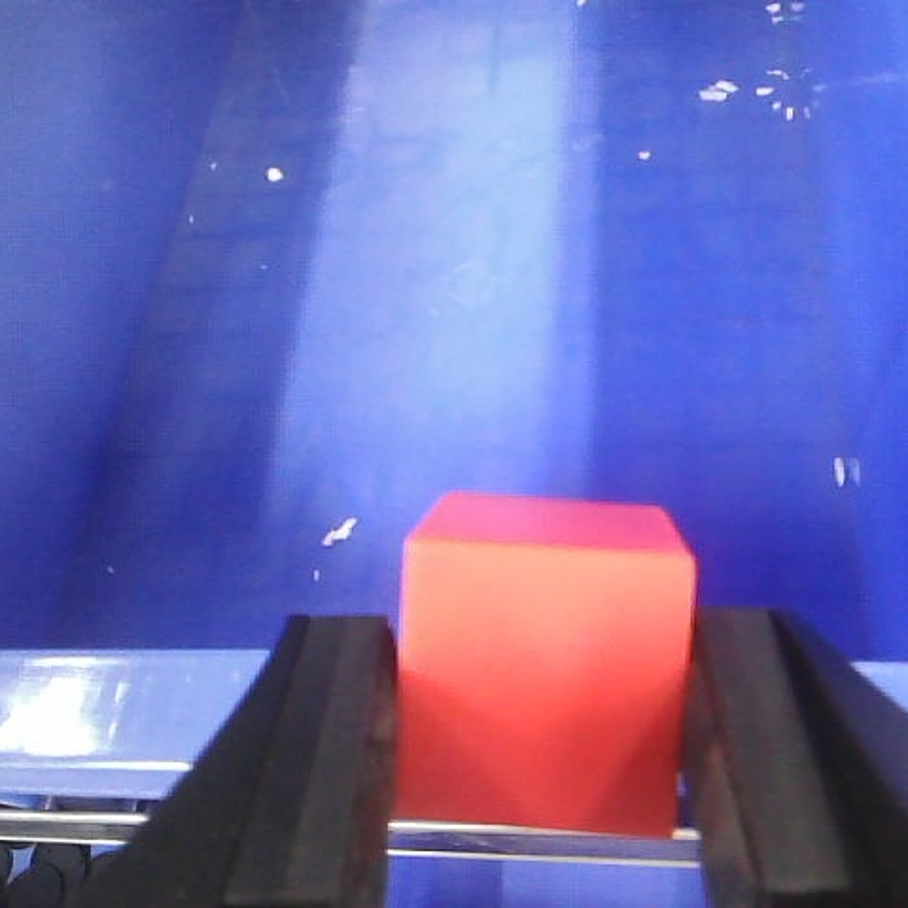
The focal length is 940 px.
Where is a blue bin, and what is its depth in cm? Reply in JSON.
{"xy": [101, 697], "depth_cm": 18.2}
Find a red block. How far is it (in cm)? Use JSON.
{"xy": [549, 661], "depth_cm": 10.2}
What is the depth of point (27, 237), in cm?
37.5
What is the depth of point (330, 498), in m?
0.39
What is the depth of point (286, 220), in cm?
47.1
